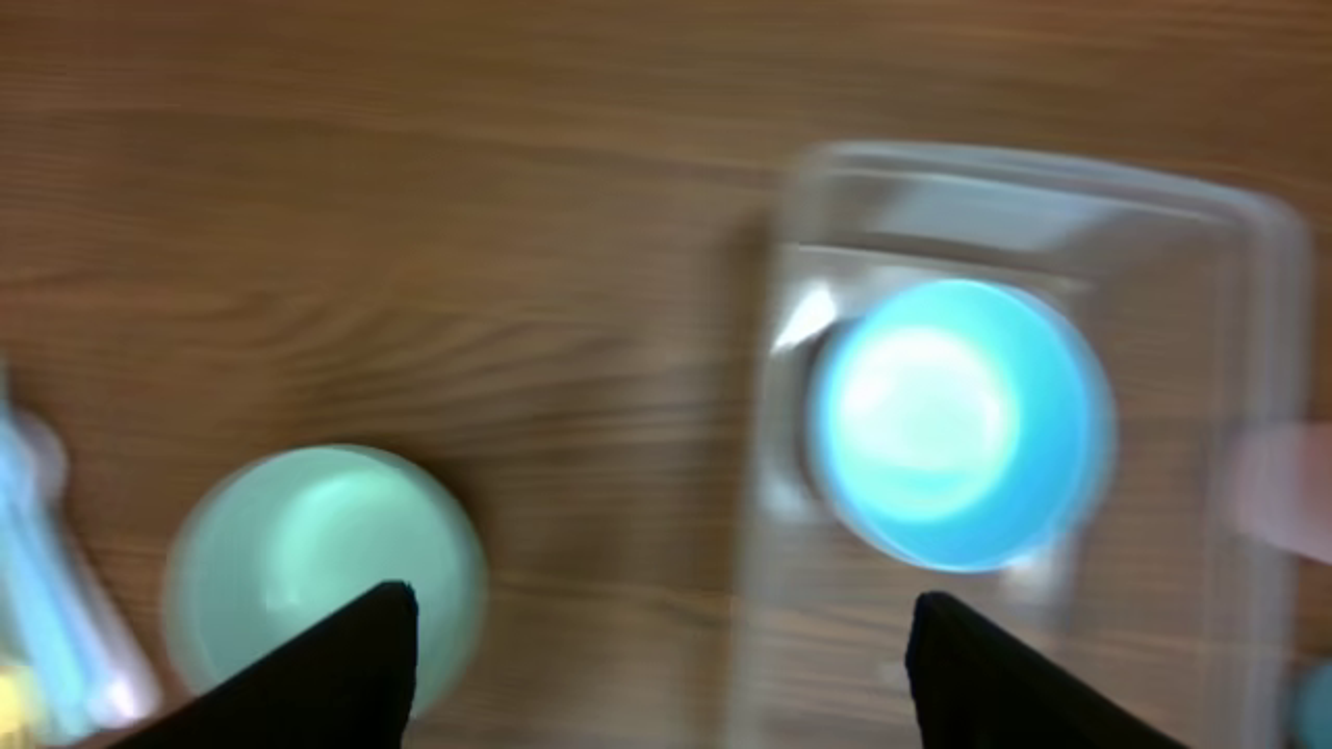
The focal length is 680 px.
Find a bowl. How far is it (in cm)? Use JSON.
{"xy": [329, 519], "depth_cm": 31.7}
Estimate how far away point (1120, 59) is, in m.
0.352
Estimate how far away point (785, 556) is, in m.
0.330
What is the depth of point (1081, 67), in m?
0.351
